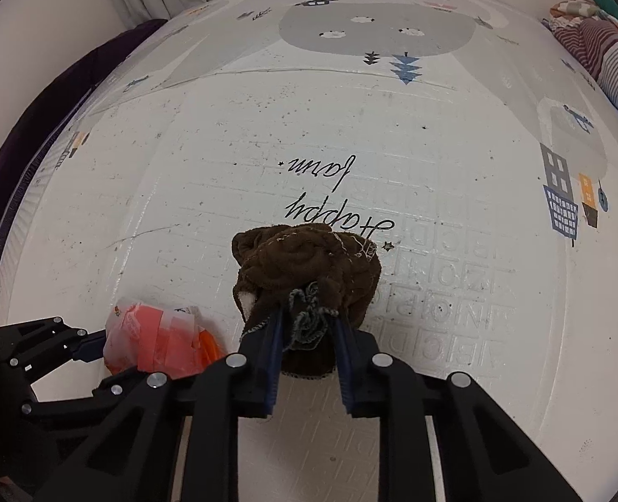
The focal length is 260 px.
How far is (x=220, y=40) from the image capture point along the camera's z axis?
37.3 centimetres

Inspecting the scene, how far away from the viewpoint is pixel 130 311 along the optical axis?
0.131 m

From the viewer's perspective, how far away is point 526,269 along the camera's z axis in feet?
0.487

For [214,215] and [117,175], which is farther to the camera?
[117,175]

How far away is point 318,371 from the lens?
11.9 centimetres

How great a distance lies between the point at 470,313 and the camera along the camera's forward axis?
5.92 inches

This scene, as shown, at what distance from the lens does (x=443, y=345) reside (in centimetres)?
14.8

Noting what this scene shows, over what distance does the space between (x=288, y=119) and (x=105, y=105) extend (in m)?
0.502

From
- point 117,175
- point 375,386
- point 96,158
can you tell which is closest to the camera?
point 375,386

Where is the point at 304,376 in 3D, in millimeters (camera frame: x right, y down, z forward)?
(-2, 63, 121)

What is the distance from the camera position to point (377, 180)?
7.63 inches

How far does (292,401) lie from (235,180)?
0.606ft

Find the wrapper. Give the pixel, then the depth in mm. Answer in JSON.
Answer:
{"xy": [160, 338], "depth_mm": 131}

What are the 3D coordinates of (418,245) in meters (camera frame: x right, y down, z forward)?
(0.077, -0.004, 0.173)

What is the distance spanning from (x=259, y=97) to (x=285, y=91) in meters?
0.029

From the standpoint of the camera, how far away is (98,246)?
23.4 centimetres

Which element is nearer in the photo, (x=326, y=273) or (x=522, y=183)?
(x=326, y=273)

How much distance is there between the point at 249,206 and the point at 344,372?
0.533 ft
